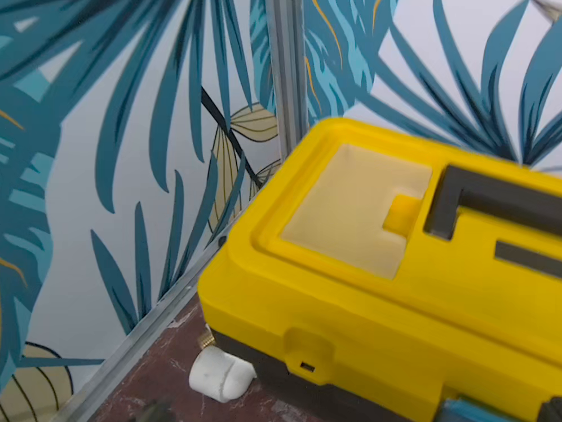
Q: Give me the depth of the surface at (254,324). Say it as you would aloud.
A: twenty-one centimetres
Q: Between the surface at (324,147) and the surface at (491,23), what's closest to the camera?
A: the surface at (324,147)
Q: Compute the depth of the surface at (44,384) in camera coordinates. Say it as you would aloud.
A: thirty-seven centimetres
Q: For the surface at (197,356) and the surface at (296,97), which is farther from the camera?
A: the surface at (296,97)
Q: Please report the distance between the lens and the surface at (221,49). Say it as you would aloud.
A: forty centimetres
